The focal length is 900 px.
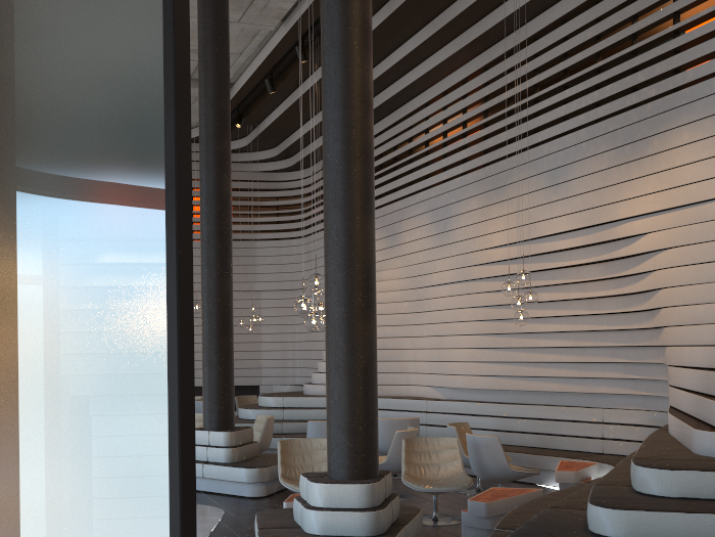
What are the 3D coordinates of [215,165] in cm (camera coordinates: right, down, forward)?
(-167, -120, 1063)

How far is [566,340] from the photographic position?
10580 mm

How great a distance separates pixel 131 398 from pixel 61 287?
0.91 ft

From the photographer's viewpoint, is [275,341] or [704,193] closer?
[704,193]

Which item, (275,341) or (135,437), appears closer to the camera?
(135,437)

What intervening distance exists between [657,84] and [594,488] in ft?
14.7

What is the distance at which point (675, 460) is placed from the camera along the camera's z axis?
5571 millimetres

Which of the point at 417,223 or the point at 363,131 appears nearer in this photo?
the point at 363,131

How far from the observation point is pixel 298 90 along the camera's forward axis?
15.0m

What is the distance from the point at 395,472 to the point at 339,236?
13.1ft

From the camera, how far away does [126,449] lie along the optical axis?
69.3 inches

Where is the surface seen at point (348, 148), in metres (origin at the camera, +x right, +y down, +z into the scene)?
(-0.06, -0.84, 6.47)

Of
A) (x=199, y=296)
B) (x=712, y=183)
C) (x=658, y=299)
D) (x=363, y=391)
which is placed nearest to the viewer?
(x=363, y=391)

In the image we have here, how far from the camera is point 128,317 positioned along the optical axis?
178cm

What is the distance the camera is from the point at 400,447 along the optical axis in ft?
31.2

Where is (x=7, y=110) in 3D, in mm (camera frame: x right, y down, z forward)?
(-731, -327, 1895)

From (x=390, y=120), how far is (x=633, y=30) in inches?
238

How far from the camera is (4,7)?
6.28 feet

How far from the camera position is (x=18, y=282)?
1.86 meters

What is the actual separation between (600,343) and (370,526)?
500cm

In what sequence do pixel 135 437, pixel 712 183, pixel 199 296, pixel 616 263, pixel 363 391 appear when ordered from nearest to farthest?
pixel 135 437 < pixel 363 391 < pixel 712 183 < pixel 616 263 < pixel 199 296

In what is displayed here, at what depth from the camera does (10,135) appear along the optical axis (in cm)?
189

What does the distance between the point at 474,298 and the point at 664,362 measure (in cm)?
338
